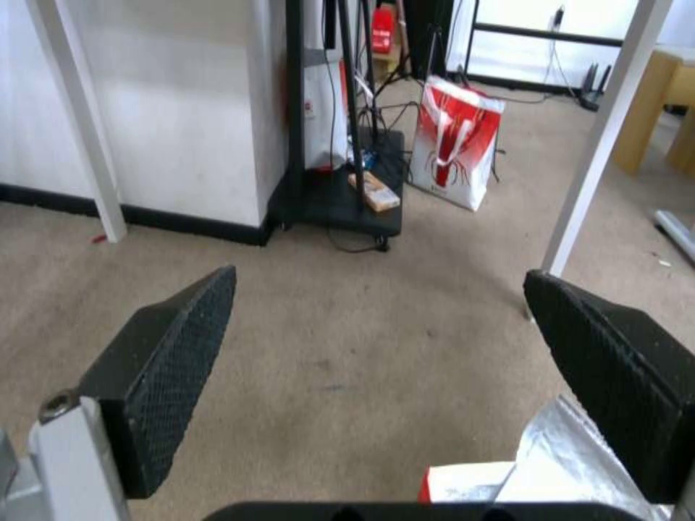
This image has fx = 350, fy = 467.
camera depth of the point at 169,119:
93.1 cm.
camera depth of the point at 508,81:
271.5 cm.
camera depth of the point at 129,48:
86.1 cm.
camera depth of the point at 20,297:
85.8 cm.
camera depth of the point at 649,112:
161.6 cm.
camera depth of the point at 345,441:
67.2 cm.
